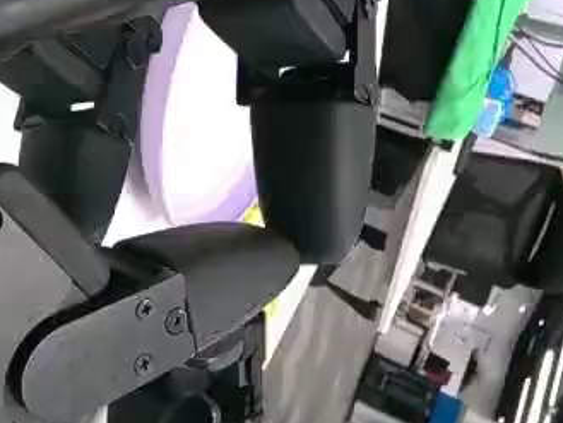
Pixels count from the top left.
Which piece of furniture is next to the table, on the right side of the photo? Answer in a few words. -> A black chair
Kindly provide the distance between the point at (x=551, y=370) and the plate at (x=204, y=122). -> 5.97 m
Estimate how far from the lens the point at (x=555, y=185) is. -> 2.15 m
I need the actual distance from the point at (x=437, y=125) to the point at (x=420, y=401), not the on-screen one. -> 4.91 m
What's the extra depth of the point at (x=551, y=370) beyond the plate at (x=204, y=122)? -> 5.34 m
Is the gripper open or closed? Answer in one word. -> Closed
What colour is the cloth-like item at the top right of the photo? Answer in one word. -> Green
